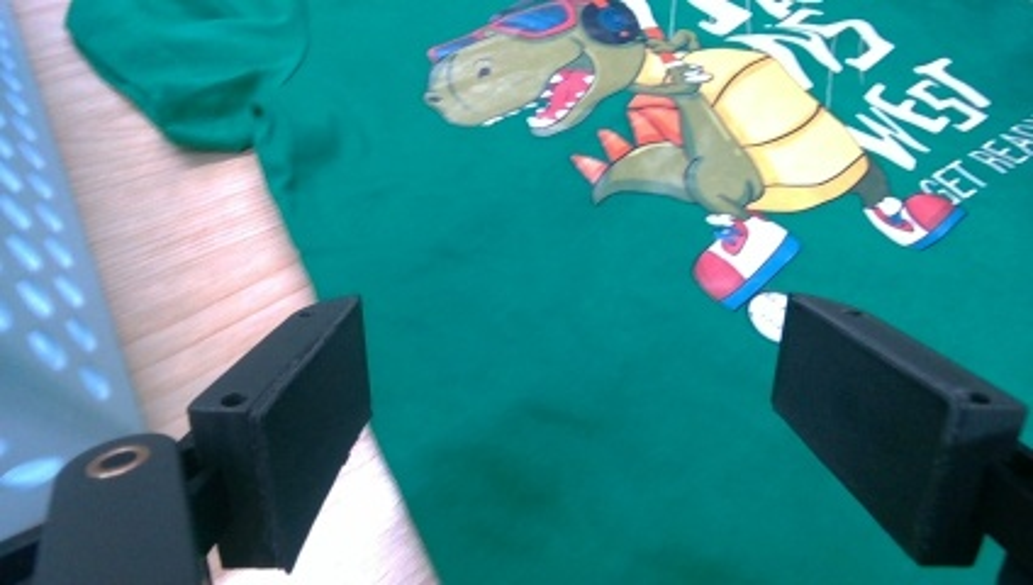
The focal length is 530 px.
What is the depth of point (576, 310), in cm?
15.7
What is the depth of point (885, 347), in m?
0.071
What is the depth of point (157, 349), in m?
0.150
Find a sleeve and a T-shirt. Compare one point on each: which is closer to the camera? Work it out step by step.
Sleeve: pixel (191, 54), depth ≈ 21.7 cm
T-shirt: pixel (571, 174), depth ≈ 18.5 cm
Depths: 18.5 < 21.7
Closer to the camera: T-shirt
